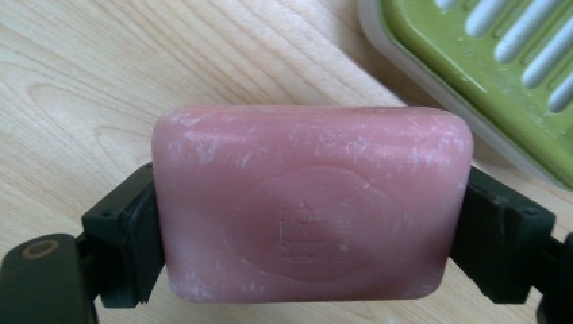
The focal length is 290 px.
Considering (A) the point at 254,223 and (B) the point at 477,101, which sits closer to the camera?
(A) the point at 254,223

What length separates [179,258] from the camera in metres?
0.069

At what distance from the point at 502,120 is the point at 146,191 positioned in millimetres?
112

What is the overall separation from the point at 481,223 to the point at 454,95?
5.0 centimetres

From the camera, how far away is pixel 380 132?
0.060m

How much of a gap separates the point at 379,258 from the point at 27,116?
0.499 feet

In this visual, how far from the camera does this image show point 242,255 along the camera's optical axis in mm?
69

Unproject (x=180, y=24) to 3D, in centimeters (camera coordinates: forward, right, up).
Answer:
(11.7, -4.2, 5.5)

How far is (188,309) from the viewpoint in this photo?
160mm

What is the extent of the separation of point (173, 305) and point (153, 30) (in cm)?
13.8

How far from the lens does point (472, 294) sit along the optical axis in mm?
161

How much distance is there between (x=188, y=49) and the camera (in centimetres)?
11.9

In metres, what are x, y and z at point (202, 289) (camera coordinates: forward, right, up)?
(0.070, -0.020, -0.031)

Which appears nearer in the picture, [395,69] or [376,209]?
[376,209]

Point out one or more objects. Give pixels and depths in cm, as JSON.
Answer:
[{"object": "pink soap", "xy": [311, 203], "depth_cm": 6.5}, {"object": "green dish", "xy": [487, 81], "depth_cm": 9.2}]

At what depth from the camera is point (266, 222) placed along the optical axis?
66 mm

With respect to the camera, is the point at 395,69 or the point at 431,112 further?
the point at 395,69

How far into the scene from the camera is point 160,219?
0.069 meters
